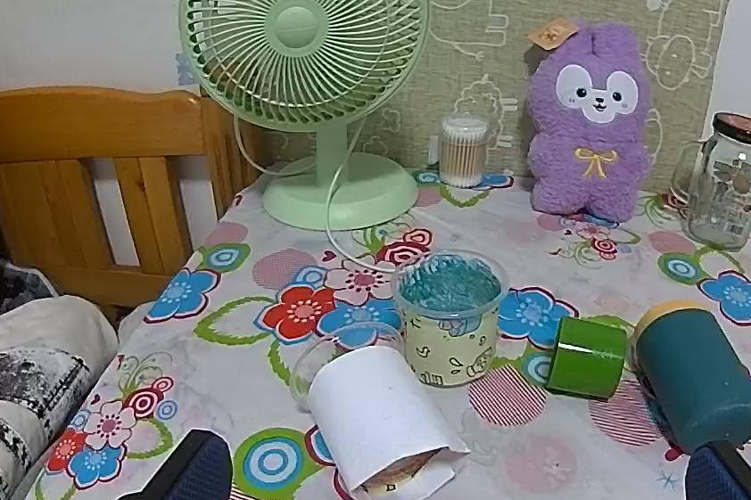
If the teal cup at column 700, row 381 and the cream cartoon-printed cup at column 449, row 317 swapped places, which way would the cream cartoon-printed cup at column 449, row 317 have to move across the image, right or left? right
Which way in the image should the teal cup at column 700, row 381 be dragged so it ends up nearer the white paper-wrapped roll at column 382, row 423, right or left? left
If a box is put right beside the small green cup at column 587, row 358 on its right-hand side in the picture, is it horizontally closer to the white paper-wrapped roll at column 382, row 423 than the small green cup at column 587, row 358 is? no
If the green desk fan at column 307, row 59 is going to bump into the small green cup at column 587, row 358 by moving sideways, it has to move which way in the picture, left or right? right
